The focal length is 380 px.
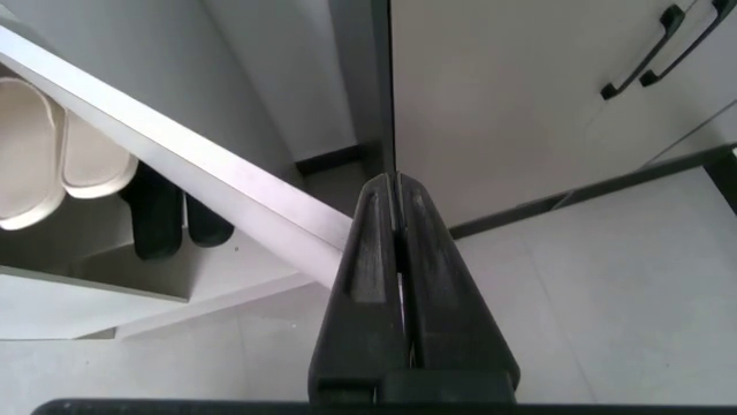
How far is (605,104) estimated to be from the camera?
1.607ft

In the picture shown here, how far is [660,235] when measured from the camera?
96.5 cm

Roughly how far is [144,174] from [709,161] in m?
1.31

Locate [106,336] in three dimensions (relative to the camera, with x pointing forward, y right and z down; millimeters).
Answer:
(940, -645, 331)

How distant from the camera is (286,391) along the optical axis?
92.8 cm

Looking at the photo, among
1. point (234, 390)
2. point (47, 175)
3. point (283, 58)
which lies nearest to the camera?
point (47, 175)

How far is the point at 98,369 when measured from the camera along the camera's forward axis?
971mm

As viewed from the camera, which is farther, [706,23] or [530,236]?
[530,236]

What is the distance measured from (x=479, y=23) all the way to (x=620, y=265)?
0.91m

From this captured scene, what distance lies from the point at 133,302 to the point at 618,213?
1.15m

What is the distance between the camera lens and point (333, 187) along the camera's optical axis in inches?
41.86

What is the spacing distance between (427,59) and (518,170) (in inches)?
14.55

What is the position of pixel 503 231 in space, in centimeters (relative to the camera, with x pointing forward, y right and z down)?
(99.8, 36.8, 7.2)

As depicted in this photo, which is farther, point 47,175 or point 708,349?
point 708,349

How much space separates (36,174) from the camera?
0.39 m

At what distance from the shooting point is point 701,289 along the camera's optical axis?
92.5 cm

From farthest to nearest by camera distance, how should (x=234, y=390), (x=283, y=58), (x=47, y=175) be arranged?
(x=234, y=390), (x=283, y=58), (x=47, y=175)

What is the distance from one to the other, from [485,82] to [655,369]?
0.92m

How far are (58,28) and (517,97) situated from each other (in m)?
0.39

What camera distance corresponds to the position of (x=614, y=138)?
61.6 centimetres

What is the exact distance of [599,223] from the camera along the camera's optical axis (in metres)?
0.99

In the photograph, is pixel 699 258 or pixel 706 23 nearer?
pixel 706 23

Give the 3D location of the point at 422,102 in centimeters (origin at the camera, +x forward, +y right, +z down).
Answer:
(36.6, 5.5, -9.8)
